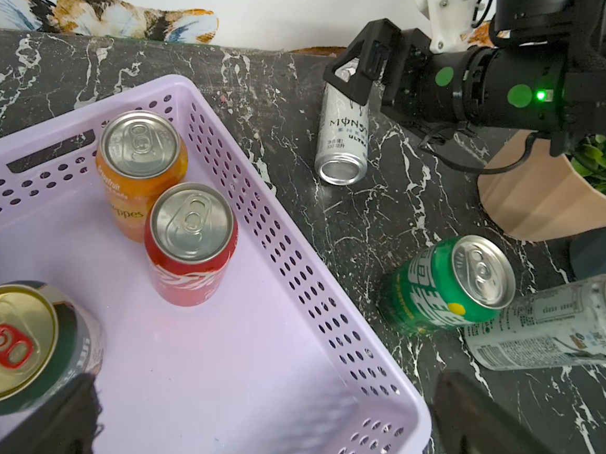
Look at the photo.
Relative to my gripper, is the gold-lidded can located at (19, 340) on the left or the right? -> I'd say left.
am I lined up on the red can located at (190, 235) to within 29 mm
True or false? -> false
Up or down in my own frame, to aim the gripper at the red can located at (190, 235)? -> To aim directly at the red can located at (190, 235), the end effector must shift, in its own frame, down.
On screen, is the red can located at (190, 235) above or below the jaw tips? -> The red can located at (190, 235) appears above the jaw tips in the photo.
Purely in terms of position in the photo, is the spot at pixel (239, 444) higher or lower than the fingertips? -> The spot at pixel (239, 444) is lower in the photo.
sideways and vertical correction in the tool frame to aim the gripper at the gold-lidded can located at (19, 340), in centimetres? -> It's 13.3 cm left and 6.1 cm down in the gripper's frame.
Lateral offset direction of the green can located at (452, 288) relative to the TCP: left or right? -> Easy: right.
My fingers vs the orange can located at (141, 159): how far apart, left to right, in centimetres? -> Just about 9.1 cm left.
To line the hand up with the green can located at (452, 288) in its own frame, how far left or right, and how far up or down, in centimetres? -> To center the green can located at (452, 288) on the tool axis, the gripper moves 13.7 cm right and 9.3 cm down.
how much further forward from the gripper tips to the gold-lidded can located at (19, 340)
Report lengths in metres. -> Roughly 0.070 m.
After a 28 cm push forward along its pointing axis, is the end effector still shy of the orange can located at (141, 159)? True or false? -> false
